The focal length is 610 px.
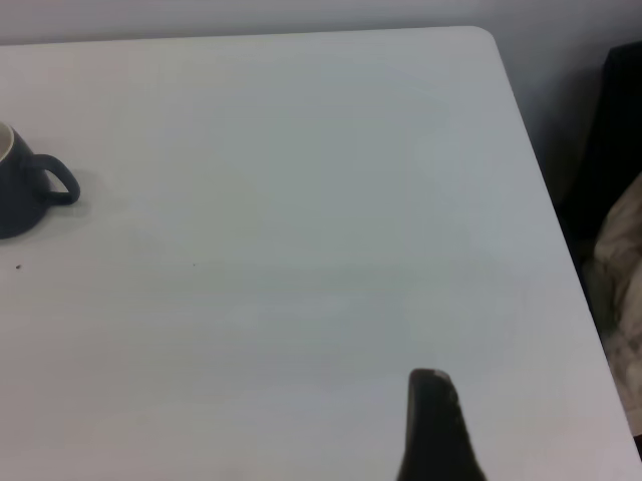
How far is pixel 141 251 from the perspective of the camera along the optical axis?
58.0 centimetres

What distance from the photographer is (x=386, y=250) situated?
577mm

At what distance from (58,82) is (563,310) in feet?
1.955

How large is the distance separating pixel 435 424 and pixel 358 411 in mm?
402

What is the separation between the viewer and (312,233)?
0.589 meters

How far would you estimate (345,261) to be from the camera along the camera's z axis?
1.872 feet

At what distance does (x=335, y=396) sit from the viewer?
19.58 inches

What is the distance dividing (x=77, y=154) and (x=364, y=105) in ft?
1.032

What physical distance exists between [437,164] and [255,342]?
270 millimetres

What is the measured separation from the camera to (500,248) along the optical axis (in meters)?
0.576

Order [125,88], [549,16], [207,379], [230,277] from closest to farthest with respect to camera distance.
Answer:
[207,379] < [230,277] < [125,88] < [549,16]

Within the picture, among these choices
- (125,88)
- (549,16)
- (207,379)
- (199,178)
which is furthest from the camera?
(549,16)

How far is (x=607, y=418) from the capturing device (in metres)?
0.485

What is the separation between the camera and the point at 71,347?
1.722ft

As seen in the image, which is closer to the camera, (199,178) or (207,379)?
(207,379)

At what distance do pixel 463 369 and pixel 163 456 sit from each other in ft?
0.821

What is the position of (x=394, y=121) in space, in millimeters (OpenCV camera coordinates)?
(87, -137, 672)

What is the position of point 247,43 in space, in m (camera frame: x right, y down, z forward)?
(-0.083, -0.247, 0.749)

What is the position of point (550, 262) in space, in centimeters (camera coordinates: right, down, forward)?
(21.7, 1.5, 56.7)

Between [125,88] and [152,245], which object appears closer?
[152,245]

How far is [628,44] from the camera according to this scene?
0.824 metres

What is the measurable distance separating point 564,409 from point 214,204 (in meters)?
0.365
